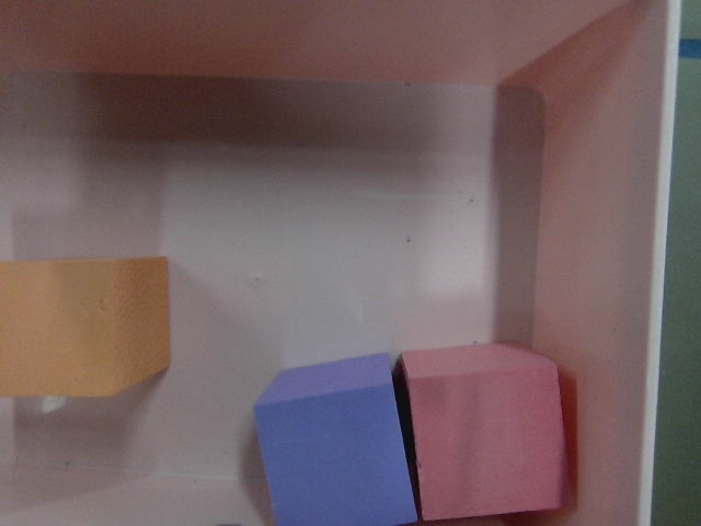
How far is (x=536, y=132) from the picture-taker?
270 mm

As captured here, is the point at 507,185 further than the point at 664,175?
Yes

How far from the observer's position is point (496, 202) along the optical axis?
0.27 m

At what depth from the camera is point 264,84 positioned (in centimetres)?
27.6

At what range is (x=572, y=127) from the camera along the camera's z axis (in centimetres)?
23.9

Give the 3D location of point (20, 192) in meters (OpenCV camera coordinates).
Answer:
(-0.185, -0.039, 0.282)

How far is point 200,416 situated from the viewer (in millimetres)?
278

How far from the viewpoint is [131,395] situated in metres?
0.28

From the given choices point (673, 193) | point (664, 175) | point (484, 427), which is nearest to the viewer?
point (664, 175)

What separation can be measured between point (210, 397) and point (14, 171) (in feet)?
0.55

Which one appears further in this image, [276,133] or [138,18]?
[276,133]

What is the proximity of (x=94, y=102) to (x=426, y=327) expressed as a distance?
221 mm

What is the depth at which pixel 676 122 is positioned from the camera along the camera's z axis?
0.27 m

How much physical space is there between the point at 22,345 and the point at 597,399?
0.803ft

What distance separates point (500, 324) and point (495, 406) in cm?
6.9

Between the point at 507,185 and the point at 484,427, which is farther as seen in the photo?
the point at 507,185

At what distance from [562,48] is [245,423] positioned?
0.802ft

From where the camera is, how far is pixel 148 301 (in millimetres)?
255

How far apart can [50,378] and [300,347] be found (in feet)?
0.39

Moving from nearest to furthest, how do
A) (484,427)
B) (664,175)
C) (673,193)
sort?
1. (664,175)
2. (484,427)
3. (673,193)

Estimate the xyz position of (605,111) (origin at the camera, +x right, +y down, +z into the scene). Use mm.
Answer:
(105, -62, 209)

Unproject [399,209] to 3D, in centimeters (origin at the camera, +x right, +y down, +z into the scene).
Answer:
(2.6, -2.8, 27.3)

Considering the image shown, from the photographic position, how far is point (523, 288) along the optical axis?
271 mm
